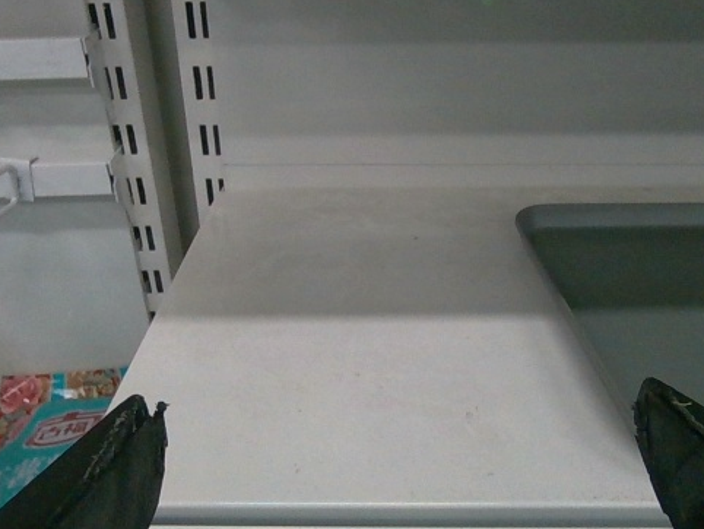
What distance separates the surface at x=253, y=2 from the camera (cm)?
47 cm

What's the distance to the surface at x=235, y=124 from the camera position (cm)?
52 cm

How much extra distance from the camera does the surface at x=76, y=374 have compared with the surface at x=456, y=462 (cm)?
37 cm

